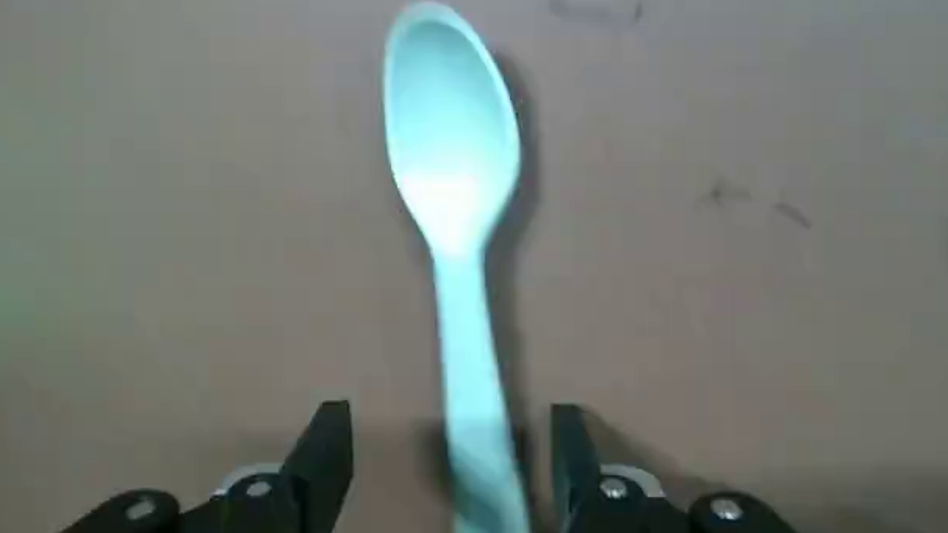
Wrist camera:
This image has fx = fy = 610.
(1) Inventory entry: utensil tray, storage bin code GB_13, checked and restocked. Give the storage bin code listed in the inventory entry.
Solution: GB_13
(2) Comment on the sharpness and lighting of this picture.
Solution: The picture is somewhat soft and grainy, with a bright glare on the main object and dim surroundings.
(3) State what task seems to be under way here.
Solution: The gripper appears to be positioned to grasp a spoon by its handle.
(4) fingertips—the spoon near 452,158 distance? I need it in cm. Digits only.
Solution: 7.0
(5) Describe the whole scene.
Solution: A pale turquoise spoon lies on a plain brownish-grey surface with its bowl toward the top of the view. Two black gripper fingers with visible screws sit on either side of its handle at the bottom. A few dark smudges mark the surface at the upper right.
